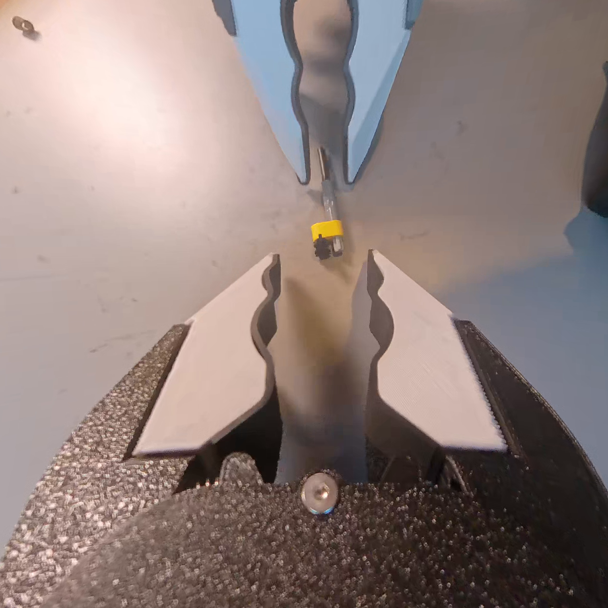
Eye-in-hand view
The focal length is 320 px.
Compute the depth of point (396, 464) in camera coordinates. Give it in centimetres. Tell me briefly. Along the camera's viewing axis, point (396, 464) is 6.0 centimetres out.
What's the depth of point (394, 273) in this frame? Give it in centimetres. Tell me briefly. Point (394, 273) sits 11.5 centimetres from the camera.
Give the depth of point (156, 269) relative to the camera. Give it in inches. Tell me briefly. The depth of point (156, 269) is 6.6 inches.
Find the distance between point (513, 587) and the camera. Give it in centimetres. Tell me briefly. From where the picture was taken, point (513, 587) is about 4.2 centimetres away.
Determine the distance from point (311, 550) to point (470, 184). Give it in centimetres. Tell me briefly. The distance separating point (311, 550) and point (470, 184) is roughly 17.2 centimetres.
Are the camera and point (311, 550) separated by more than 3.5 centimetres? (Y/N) Y
